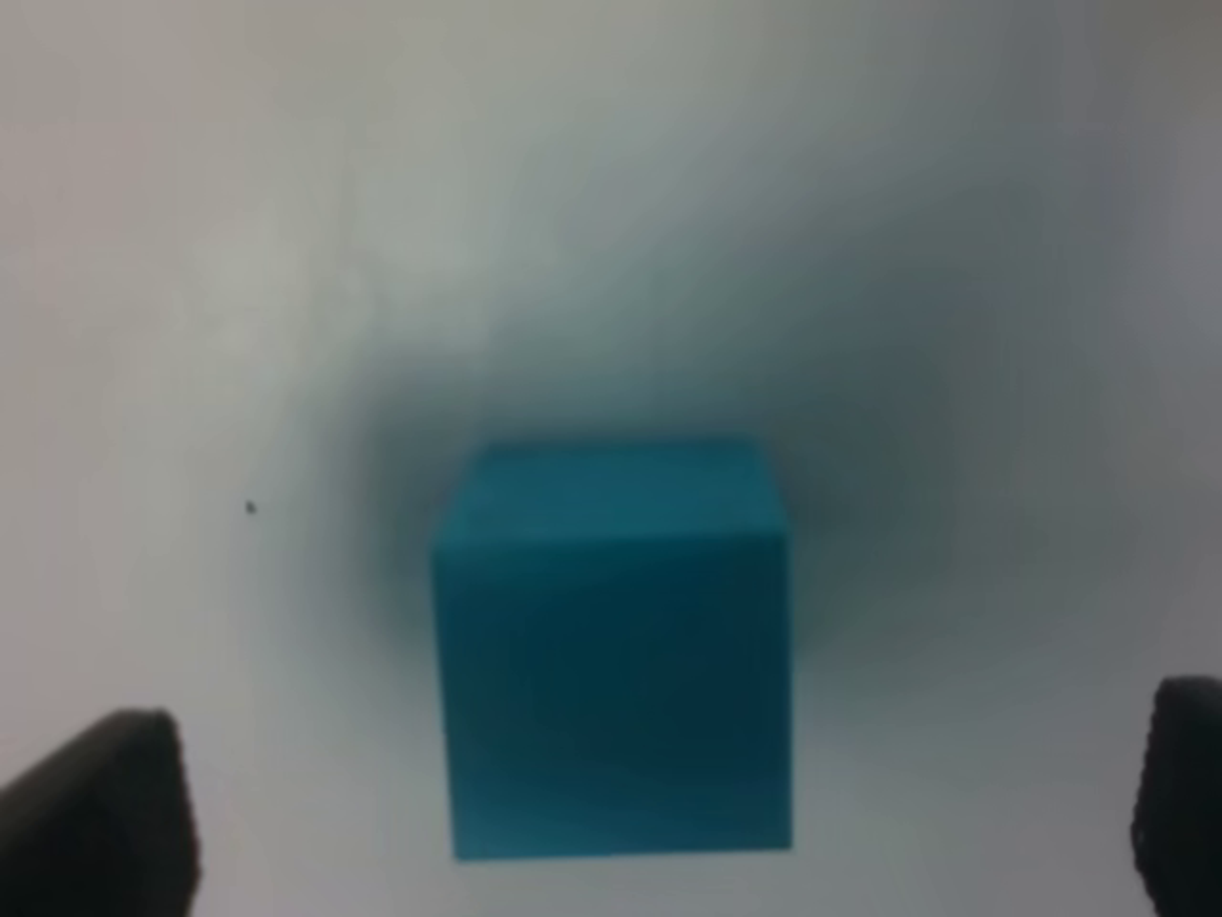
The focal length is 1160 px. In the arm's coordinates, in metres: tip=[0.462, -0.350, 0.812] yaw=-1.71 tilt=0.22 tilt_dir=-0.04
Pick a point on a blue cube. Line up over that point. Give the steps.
Blue cube: at (615, 648)
Going straight down, the gripper lands at: (637, 721)
Offset right in the picture ≈ -0.002 m
Offset up in the picture ≈ 0.009 m
Picture right, in the arm's axes = (cos(yaw), sin(yaw)) = (cos(-1.71), sin(-1.71)) = (-0.139, -0.990)
Picture up, in the arm's axes = (-sin(yaw), cos(yaw)) = (0.990, -0.139)
Move = offset right × picture right + offset up × picture up = -0.002 × (-0.139, -0.990) + 0.009 × (0.990, -0.139) = (0.009, 0.001) m
New position = tip + move = (0.462, -0.350) + (0.009, 0.001) = (0.471, -0.349) m
Distance to move = √(0.009² + 0.001²) = 0.009 m
Lined up to begin with (within 0.02 m)? 0.009 < 0.02, so yes
